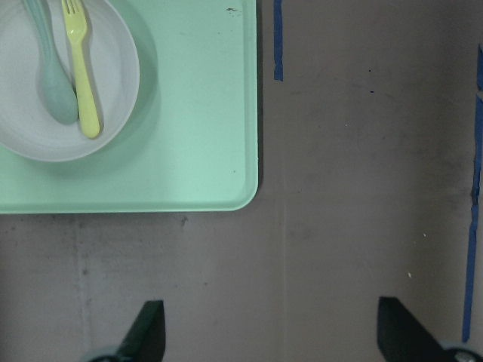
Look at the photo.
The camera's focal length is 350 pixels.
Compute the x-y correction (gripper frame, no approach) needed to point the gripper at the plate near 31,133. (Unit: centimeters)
Left: 26.3cm, then up: 9.0cm
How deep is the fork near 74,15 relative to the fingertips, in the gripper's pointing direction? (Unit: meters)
0.247m
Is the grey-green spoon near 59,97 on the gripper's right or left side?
Left
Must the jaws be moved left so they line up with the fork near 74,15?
Yep
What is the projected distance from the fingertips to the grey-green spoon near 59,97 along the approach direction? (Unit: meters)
0.258m
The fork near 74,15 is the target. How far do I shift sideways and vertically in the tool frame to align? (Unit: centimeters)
Left: 20.0cm, then up: 22.1cm
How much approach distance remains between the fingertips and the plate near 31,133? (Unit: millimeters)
262mm
